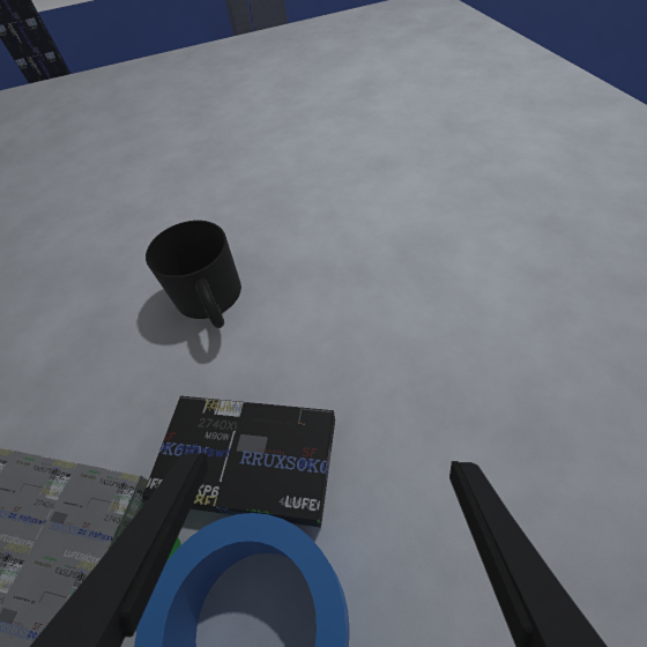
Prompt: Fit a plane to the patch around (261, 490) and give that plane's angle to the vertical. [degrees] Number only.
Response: 90

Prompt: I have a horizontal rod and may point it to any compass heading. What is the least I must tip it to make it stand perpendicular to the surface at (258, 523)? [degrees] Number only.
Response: 90

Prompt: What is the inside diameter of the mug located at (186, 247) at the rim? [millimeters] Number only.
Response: 67

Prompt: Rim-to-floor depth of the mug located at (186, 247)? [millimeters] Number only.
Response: 55

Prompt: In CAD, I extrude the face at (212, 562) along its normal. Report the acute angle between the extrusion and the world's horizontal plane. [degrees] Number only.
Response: 0

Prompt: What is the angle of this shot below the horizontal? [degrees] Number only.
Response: 53

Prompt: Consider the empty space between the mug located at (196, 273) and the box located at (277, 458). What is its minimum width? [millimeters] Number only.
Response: 60

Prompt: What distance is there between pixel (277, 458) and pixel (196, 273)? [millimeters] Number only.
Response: 160

